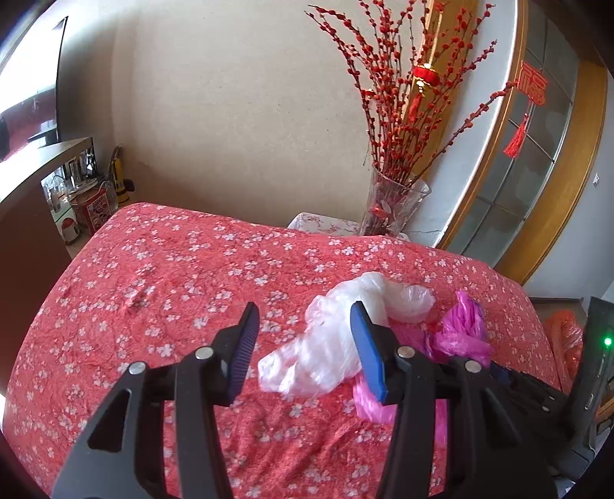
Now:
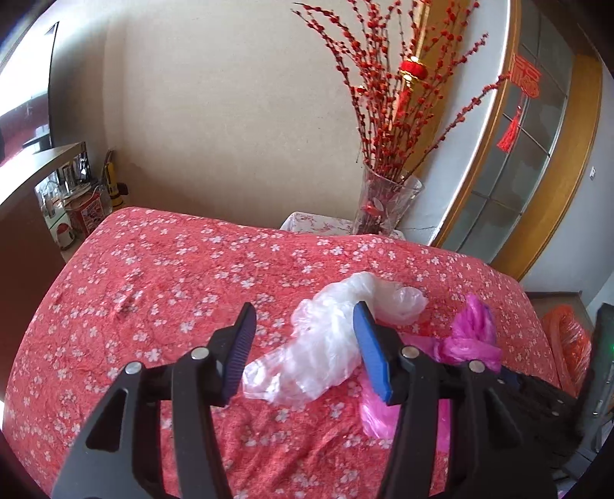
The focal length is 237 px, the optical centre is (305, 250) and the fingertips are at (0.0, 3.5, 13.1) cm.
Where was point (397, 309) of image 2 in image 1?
[406, 307]
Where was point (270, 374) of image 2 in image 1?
[286, 366]
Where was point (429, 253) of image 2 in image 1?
[436, 255]
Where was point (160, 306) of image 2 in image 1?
[173, 302]
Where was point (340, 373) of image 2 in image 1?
[354, 365]
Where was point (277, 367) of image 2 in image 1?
[293, 358]
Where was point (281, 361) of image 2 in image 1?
[297, 353]
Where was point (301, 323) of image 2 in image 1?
[316, 318]
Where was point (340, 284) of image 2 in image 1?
[351, 282]
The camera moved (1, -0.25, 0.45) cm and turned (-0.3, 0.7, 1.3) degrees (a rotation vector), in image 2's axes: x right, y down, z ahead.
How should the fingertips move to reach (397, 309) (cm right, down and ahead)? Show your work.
Match in image 1: (406, 307)
Lens distortion: small
With the camera's turn undone = (406, 307) rotated by (0.3, -0.7, -1.3) degrees = (404, 303)
Disparity in x = 404 - 397 = 7 px, too small to triangulate
Estimated depth ≈ 19.2 cm
Right of the camera ≈ 8.1 cm
Down from the camera ≈ 5.1 cm
Offset = (right, down, depth) - fingertips = (8.1, 5.1, 19.2) - (0.0, 3.5, 13.1) = (8.1, 1.6, 6.1) cm
Between the fingers? no
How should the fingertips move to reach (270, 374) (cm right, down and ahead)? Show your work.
Match in image 1: (286, 366)
Lens distortion: too large to triangulate
Estimated depth ≈ 13.6 cm
Right of the camera ≈ -2.2 cm
Down from the camera ≈ 8.0 cm
Offset = (right, down, depth) - fingertips = (-2.2, 8.0, 13.6) - (0.0, 3.5, 13.1) = (-2.2, 4.5, 0.5) cm
Between the fingers? no
